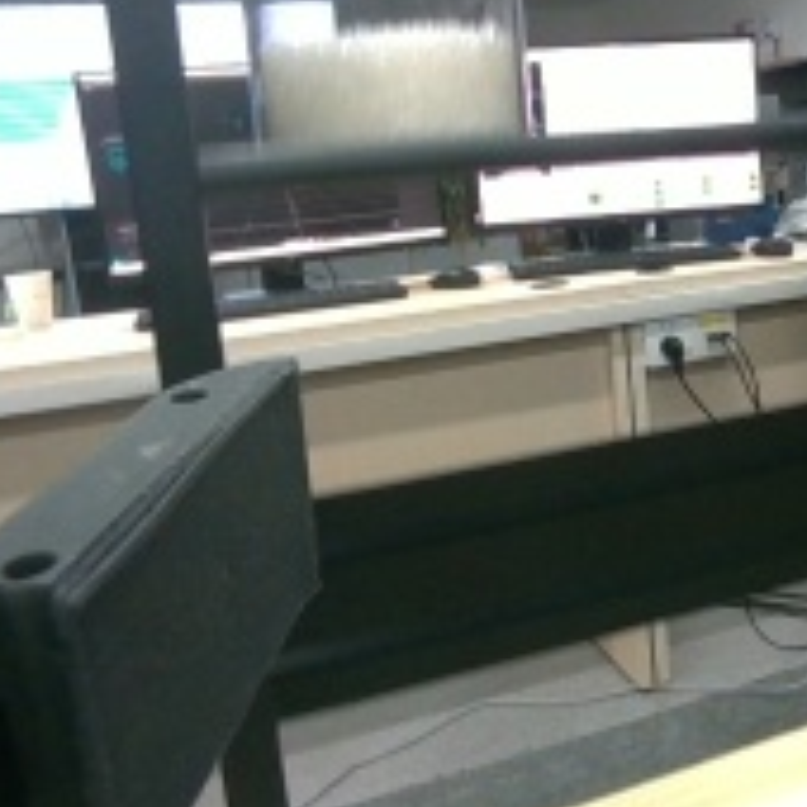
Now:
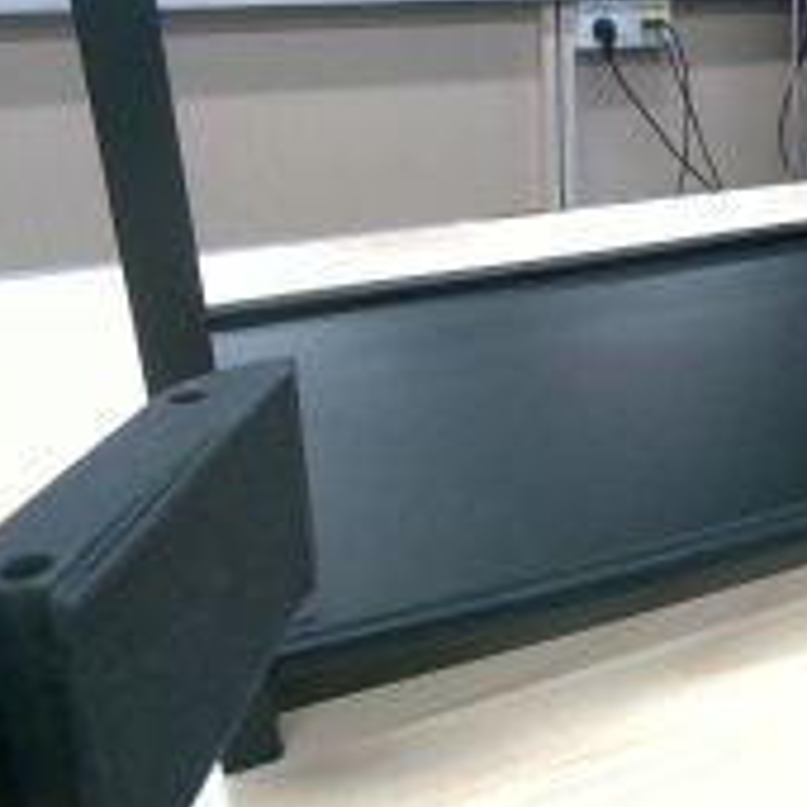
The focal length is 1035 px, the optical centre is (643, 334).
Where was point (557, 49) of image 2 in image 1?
[628, 369]
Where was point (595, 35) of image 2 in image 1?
[664, 353]
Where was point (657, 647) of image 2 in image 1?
out of view
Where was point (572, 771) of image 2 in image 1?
out of view
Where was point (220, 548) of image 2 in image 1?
on the gripper
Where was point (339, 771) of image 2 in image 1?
out of view
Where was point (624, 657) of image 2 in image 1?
out of view
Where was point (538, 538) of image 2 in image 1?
out of view
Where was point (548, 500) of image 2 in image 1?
out of view
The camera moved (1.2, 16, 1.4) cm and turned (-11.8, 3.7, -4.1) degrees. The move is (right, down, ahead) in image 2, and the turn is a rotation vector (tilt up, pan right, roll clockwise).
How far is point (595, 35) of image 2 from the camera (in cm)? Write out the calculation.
Same point in image 1: (664, 353)
Lens distortion: small
Without the rotation = (664, 353) rotated by (11.8, -3.7, 4.1) degrees = (603, 137)
Parallax in y = 137 - 35 = 102 px
Pixels from centre = 137 - 334 = -197 px
Depth = (focal length * move down - pixels from centre * move ahead) / parallax = (1035 * 16 - (-197) * 1.4) / 102 = (16560 - (-275.8)) / 102 = 16835.8 / 102 = 165.1 cm
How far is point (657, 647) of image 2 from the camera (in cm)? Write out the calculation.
Same point in image 1: out of view, so can't triangulate
Estimated depth: about 23.8 cm
